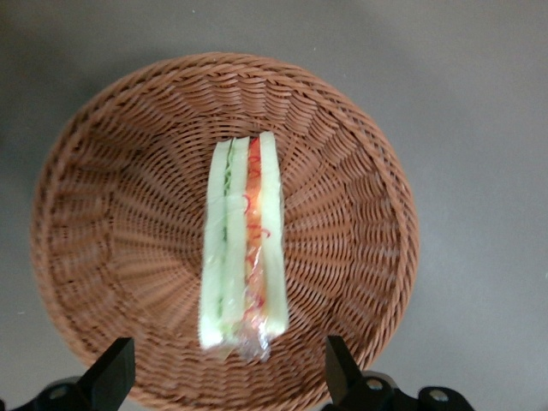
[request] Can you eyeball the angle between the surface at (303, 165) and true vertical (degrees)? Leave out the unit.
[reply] 82
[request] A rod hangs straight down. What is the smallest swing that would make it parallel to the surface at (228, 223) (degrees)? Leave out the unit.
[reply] 50
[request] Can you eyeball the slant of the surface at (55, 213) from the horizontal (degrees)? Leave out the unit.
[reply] 68
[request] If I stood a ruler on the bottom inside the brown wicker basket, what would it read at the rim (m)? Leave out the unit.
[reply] 0.04
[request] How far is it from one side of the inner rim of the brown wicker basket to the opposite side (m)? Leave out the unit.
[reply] 0.27
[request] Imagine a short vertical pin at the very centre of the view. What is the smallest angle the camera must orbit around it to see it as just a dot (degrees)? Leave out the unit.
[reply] 9
